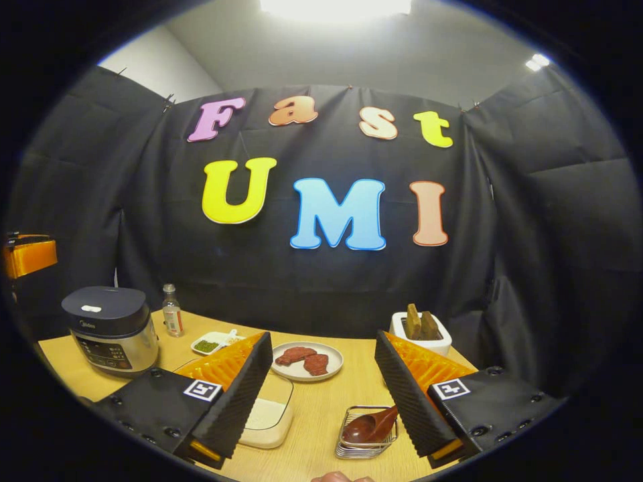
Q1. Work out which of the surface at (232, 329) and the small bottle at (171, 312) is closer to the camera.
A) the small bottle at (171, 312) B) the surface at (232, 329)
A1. A

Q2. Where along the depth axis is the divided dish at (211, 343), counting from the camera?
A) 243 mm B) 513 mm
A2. B

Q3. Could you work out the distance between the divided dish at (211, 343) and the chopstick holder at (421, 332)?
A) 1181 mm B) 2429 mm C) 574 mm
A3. C

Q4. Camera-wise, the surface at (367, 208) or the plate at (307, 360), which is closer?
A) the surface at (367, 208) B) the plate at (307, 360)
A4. B

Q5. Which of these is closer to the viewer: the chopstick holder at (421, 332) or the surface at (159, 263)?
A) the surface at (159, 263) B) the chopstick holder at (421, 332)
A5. B

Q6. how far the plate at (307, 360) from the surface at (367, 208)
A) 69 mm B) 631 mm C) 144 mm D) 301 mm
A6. B

